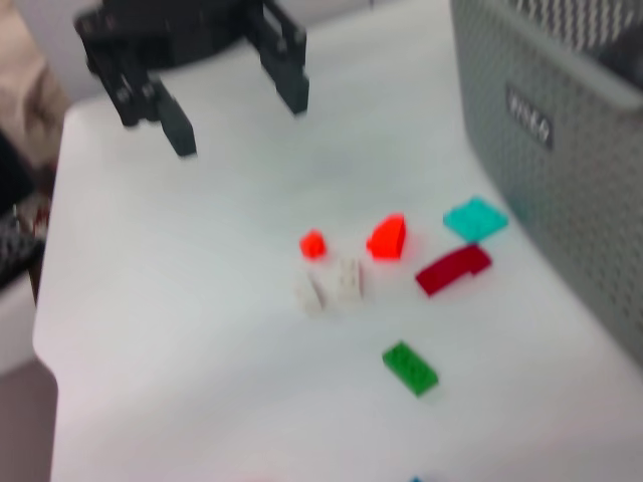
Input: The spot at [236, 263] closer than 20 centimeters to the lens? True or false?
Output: false
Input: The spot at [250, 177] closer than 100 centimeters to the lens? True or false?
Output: true
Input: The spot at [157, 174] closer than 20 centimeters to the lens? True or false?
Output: false
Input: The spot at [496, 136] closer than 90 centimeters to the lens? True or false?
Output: true
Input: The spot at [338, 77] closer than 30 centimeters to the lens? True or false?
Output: false
